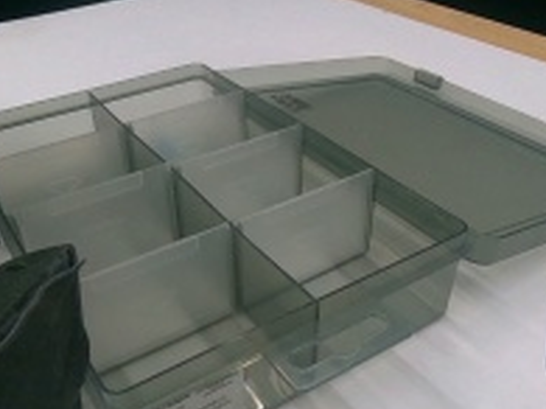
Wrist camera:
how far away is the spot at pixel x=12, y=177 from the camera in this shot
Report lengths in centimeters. That's 25.6 centimeters.
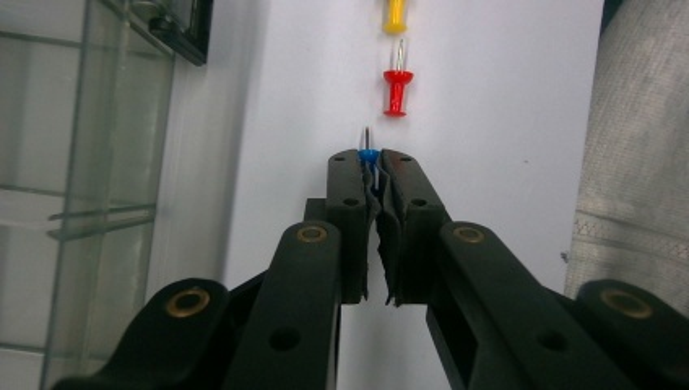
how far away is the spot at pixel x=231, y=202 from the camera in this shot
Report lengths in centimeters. That's 11.0 centimeters.
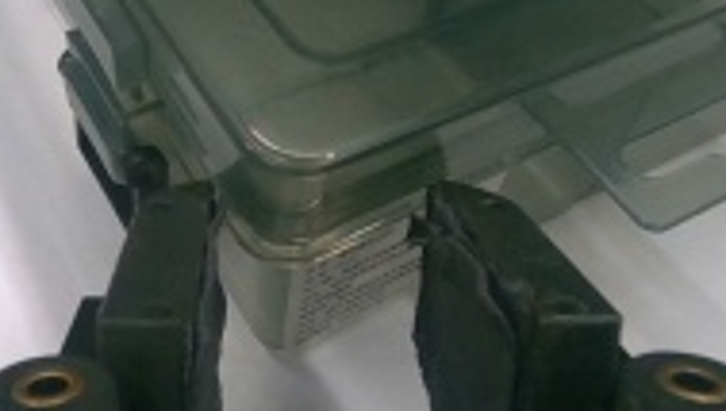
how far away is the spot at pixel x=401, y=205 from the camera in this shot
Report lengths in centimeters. That's 9.5 centimeters.
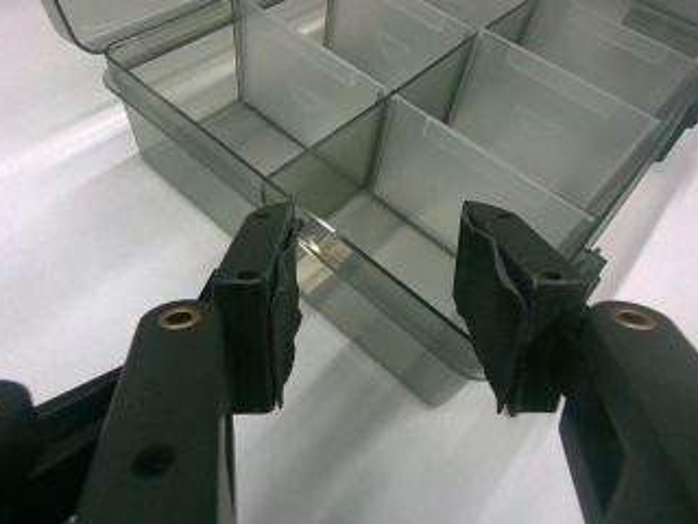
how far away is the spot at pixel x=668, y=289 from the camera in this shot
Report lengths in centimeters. That's 15.7 centimeters.
